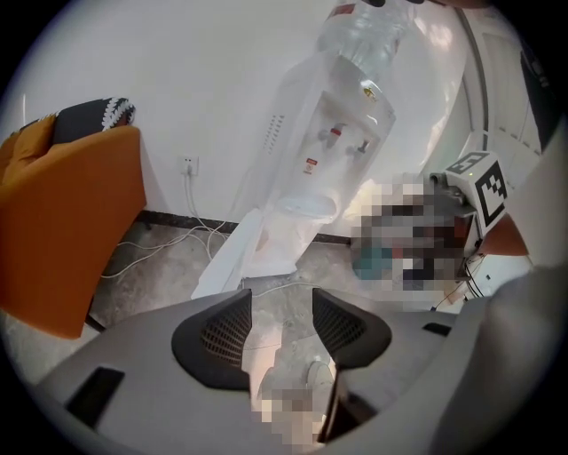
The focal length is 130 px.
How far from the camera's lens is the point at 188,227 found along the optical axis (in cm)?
68.9

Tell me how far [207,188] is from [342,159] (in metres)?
0.58

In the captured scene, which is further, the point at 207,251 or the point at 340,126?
the point at 207,251

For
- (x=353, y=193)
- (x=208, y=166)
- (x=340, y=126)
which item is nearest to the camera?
(x=340, y=126)

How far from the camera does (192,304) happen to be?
0.199 feet

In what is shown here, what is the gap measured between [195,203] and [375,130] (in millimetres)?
789

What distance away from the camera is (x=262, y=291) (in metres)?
0.61

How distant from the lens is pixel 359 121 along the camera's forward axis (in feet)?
0.88

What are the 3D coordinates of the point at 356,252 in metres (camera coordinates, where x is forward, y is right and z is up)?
(1.184, 0.709, -0.261)

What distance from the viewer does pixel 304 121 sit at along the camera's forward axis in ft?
0.79

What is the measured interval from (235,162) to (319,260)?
80.1cm

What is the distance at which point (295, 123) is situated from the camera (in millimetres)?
245

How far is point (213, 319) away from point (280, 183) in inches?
12.48

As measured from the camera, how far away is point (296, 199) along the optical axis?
16.20 inches

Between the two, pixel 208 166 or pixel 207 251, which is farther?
pixel 207 251

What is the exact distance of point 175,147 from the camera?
0.42 meters

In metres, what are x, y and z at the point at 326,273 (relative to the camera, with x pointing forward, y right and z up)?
(0.851, 0.292, -0.321)

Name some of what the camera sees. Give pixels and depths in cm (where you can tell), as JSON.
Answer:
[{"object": "orange armchair", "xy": [71, 230]}, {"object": "cable", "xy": [169, 243]}, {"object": "water dispenser", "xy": [345, 133]}, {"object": "cabinet door", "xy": [229, 254], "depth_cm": 24.7}]
